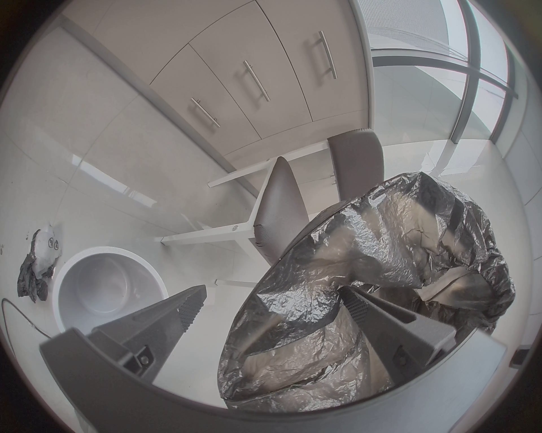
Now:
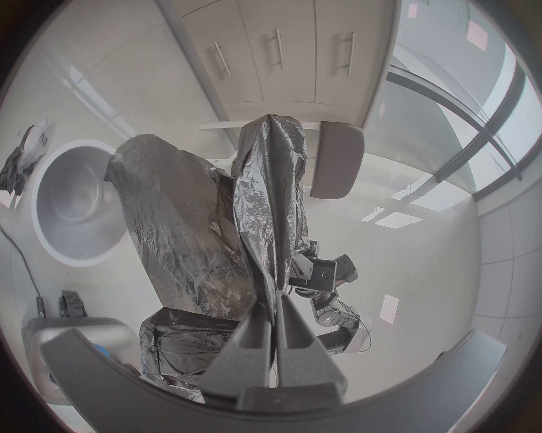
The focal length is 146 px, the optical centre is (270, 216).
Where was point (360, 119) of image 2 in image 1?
[364, 119]
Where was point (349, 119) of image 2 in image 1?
[354, 124]
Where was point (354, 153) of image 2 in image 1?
[374, 157]
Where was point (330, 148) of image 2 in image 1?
[348, 161]
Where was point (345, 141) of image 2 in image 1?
[360, 149]
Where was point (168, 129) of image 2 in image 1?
[179, 198]
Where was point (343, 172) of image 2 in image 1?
[369, 181]
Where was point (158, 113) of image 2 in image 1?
[164, 185]
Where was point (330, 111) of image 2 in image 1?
[332, 123]
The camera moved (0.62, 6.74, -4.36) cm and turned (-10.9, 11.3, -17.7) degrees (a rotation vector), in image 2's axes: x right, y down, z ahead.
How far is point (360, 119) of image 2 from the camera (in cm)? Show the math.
Match in image 1: (364, 119)
Lens distortion: too large to triangulate
Depth by eye ≈ 48.5 cm
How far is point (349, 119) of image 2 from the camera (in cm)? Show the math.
Match in image 1: (354, 124)
Lens distortion: too large to triangulate
Depth by eye ≈ 50.8 cm
